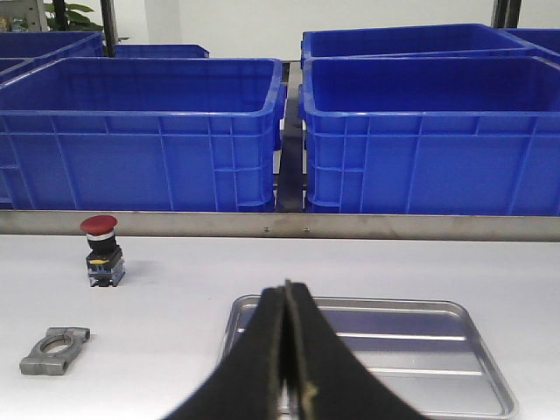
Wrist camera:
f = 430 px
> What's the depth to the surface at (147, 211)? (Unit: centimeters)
around 61.3 cm
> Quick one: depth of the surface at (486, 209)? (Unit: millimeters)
around 591 mm
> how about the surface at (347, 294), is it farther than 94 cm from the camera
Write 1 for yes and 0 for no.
0
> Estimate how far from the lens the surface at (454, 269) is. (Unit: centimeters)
around 52.1 cm
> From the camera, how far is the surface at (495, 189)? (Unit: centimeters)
around 57.5 cm
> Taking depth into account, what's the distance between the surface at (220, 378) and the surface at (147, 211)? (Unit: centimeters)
around 56.7 cm
